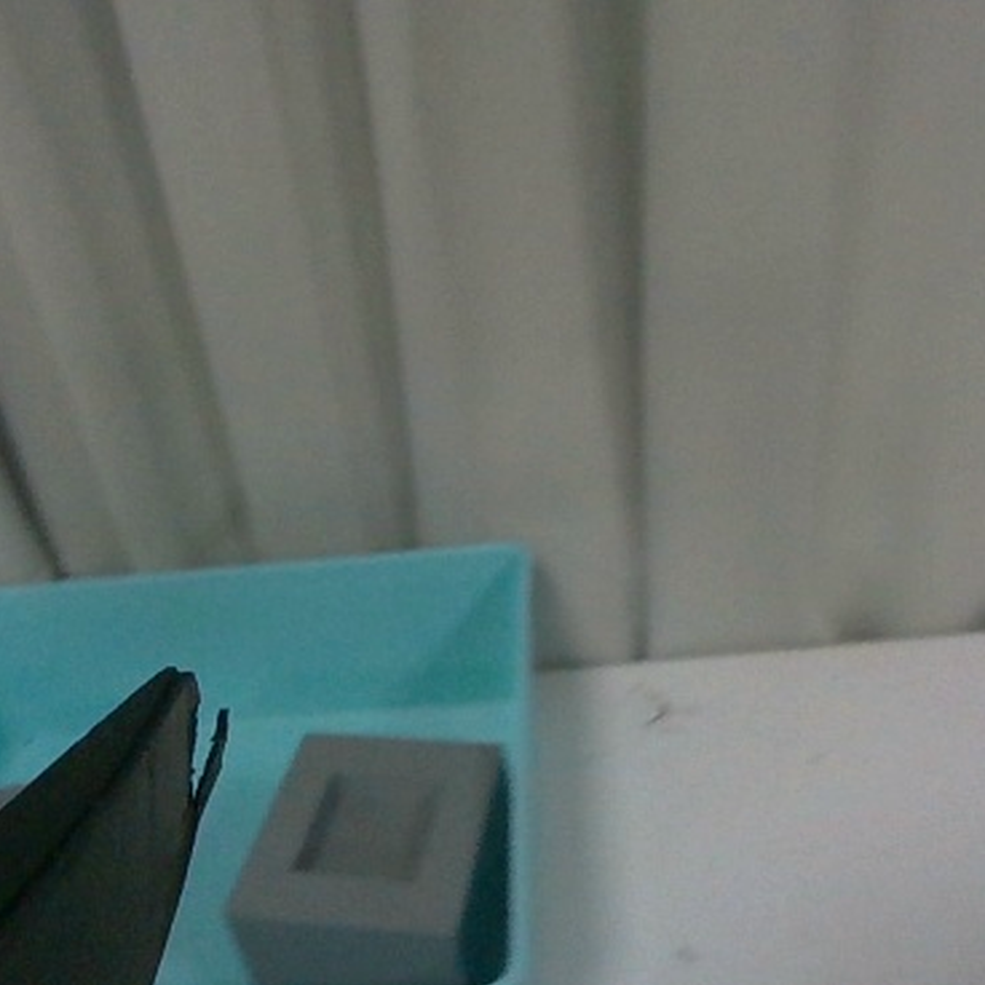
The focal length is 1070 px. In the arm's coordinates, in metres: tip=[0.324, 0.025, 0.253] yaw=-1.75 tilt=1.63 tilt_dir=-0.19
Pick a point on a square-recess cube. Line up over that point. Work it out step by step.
Square-recess cube: at (370, 887)
Going straight down, the gripper lands: below the picture
Offset right in the picture ≈ -0.087 m
Offset up in the picture ≈ 0.198 m
Picture right, in the arm's axes = (cos(yaw), sin(yaw)) = (cos(-1.75), sin(-1.75)) = (-0.178, -0.984)
Picture up, in the arm's axes = (-sin(yaw), cos(yaw)) = (0.984, -0.178)
Move = offset right × picture right + offset up × picture up = -0.087 × (-0.178, -0.984) + 0.198 × (0.984, -0.178) = (0.210, 0.050) m
Target = tip + move = (0.324, 0.025) + (0.210, 0.050) = (0.534, 0.075) m
Distance to move = √(0.210² + 0.050²) = 0.216 m
Lined up already (within 0.02 m)? 0.216 ≥ 0.02, so no
